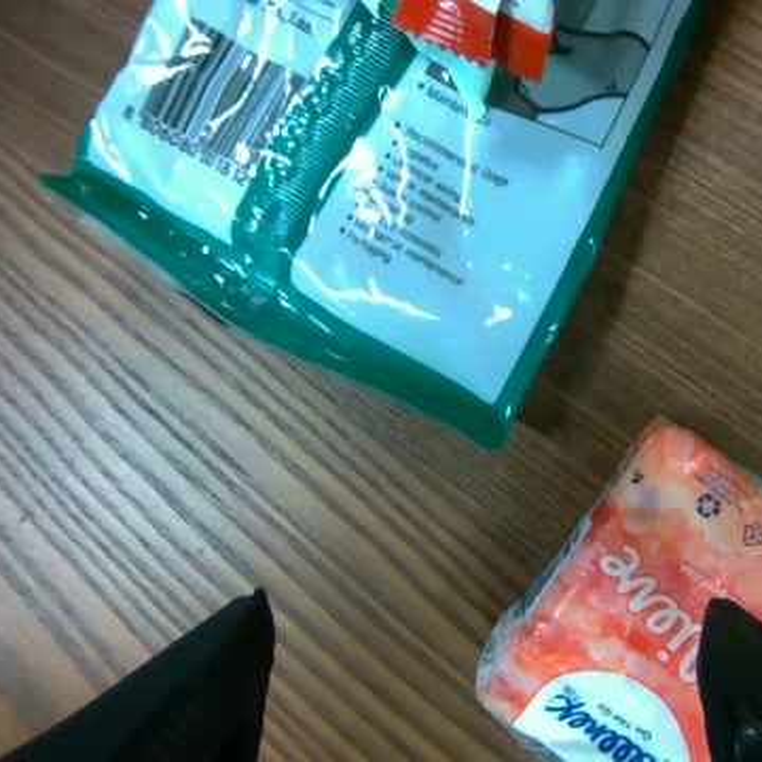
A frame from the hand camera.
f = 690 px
my fingertips and the green glove pack, less than 74mm apart?
no

